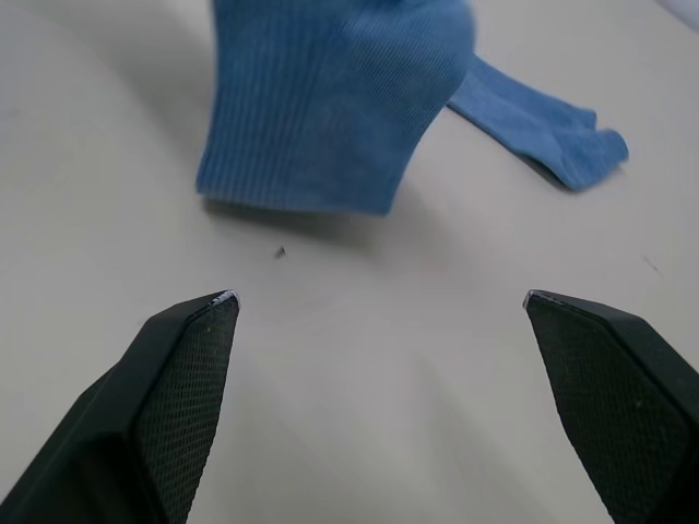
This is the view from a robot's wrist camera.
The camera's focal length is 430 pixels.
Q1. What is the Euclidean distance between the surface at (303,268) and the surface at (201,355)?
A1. roughly 4.5 inches

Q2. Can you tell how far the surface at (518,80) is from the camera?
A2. roughly 13.5 inches

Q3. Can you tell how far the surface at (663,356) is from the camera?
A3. roughly 2.6 inches

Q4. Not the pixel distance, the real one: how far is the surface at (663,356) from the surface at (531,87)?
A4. roughly 12.3 inches

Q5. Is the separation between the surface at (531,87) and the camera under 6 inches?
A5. no

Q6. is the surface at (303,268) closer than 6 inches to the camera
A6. no

